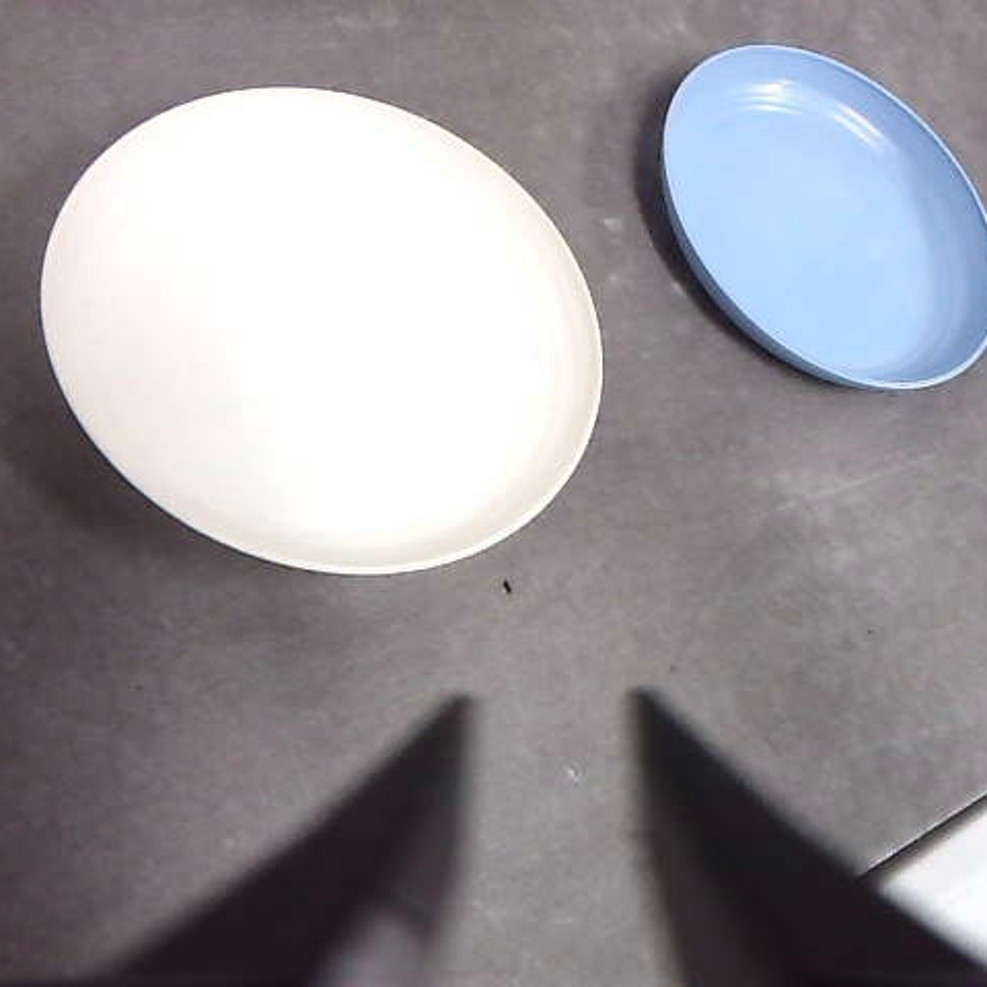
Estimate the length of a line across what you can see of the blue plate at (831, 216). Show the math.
True size ~ 20.1 cm
Edges: (683, 79), (971, 367)
Size in the image = sqrt((971 - 683)**2 + (367 - 79)**2) = 407 px
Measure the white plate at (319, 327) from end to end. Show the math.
True size ~ 20.1 cm
Edges: (55, 219), (587, 441)
Size in the image = sqrt((587 - 55)**2 + (441 - 219)**2) = 576 px
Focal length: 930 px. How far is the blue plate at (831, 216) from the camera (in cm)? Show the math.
Distance = focal length * true size / size in the image = 930 * 20.1 / 407 = 45.9 cm
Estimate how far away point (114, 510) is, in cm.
31.4
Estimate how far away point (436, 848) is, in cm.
9.8
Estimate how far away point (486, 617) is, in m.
0.35
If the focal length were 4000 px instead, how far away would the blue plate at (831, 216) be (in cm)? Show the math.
Distance = focal length * true size / size in the image = 4000 * 20.1 / 407 = 197.5 cm
